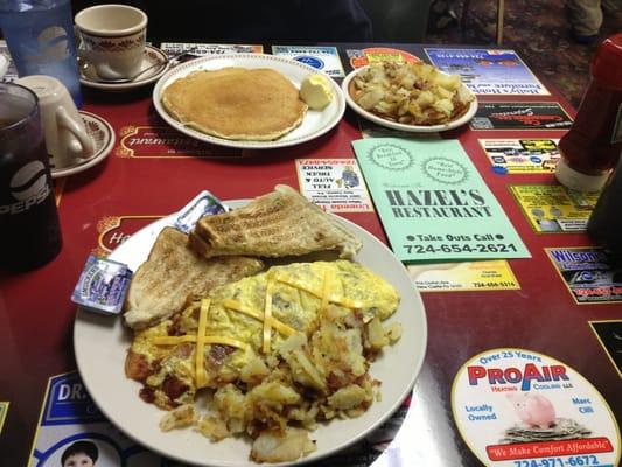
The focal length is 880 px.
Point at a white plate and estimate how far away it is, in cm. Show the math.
Location: (258, 61)
Opposite edges: (155, 86), (344, 110)
Size in pixels = √((344 - 155)² + (110 - 86)²) = 191 px
Actual size ≈ 21.0 cm
Depth = focal length × actual size / size in pixels = 880 × 21.0 / 191 = 96.8 cm
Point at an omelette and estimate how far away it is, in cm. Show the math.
Location: (271, 355)
Opposite edges: (140, 395), (395, 311)
Size in pixels = √((395 - 140)² + (395 - 311)²) = 268 px
Actual size ≈ 19.8 cm
Depth = focal length × actual size / size in pixels = 880 × 19.8 / 268 = 65.0 cm
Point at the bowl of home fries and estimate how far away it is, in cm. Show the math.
Location: (410, 97)
Opposite edges: (342, 85), (476, 107)
Size in pixels = √((476 - 342)² + (107 - 85)²) = 136 px
Actual size ≈ 15.0 cm
Depth = focal length × actual size / size in pixels = 880 × 15.0 / 136 = 97.1 cm
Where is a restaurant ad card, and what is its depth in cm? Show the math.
Location: (434, 201)
Opposite edges: (353, 143), (528, 257)
Size in pixels = √((528 - 353)² + (257 - 143)²) = 209 px
Actual size ≈ 20.2 cm
Depth = focal length × actual size / size in pixels = 880 × 20.2 / 209 = 85.1 cm
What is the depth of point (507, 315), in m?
0.742
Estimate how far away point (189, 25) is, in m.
1.212
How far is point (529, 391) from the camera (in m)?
0.683
